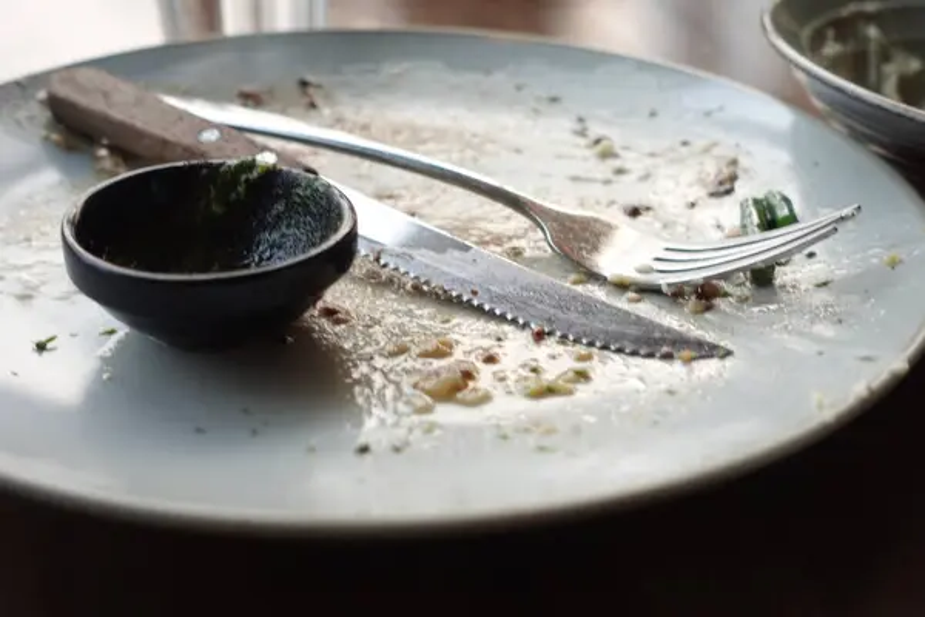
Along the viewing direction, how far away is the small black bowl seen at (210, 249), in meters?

About 0.454 metres

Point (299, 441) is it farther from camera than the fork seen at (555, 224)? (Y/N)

N

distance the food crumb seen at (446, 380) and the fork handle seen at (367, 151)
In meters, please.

About 0.127 metres

